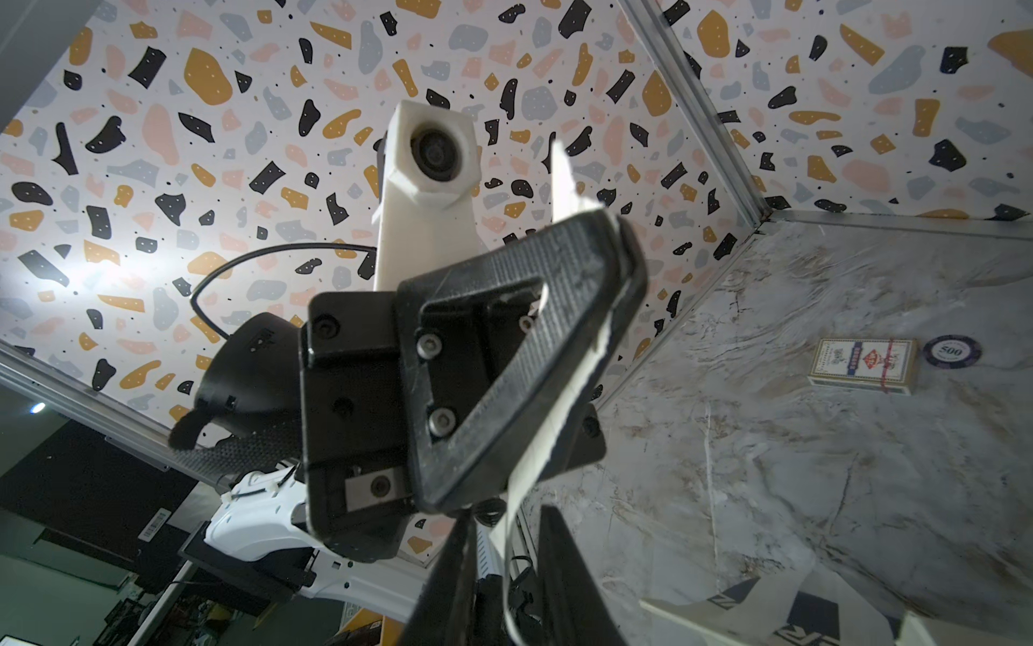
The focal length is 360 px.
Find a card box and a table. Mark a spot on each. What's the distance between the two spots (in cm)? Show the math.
Card box: pixel (864, 367), depth ~ 41.8 cm
Table: pixel (838, 504), depth ~ 37.7 cm
Offset across the image ~ 14.5 cm
Depth offset = 41.8 - 37.7 = 4.1 cm
Distance = sqrt(offset across the image**2 + depth offset**2) = sqrt(14.5**2 + 4.1**2) = 15.1 cm
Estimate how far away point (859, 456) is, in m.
0.39
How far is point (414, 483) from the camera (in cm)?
10.7
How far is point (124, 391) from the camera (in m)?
0.58
